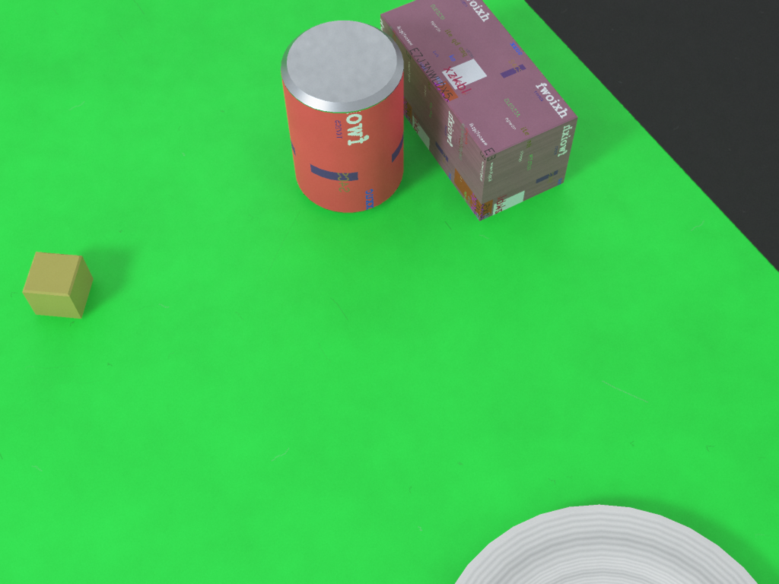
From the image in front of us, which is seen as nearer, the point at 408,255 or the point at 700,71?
the point at 408,255

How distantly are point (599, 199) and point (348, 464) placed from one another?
0.251 metres

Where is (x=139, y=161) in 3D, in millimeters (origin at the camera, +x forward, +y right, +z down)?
(728, -174, -91)

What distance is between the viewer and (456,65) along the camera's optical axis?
0.678 metres

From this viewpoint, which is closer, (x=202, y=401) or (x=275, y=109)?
(x=202, y=401)

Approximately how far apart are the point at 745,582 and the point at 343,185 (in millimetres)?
333

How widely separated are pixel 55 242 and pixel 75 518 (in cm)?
19.4

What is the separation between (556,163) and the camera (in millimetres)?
689

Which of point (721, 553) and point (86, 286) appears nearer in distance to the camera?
point (721, 553)

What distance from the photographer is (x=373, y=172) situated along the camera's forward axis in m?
0.668

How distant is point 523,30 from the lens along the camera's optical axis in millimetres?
788

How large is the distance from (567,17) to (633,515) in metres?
1.522

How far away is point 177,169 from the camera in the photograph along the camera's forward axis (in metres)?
0.724

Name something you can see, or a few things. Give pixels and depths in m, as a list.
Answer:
- block [58, 285]: 0.642 m
- box [480, 103]: 0.661 m

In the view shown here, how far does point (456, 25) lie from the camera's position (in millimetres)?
696

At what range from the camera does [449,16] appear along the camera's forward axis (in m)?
0.700

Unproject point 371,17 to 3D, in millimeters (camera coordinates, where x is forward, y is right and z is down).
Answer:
(797, -14, -209)

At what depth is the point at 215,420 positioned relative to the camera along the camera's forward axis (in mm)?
627
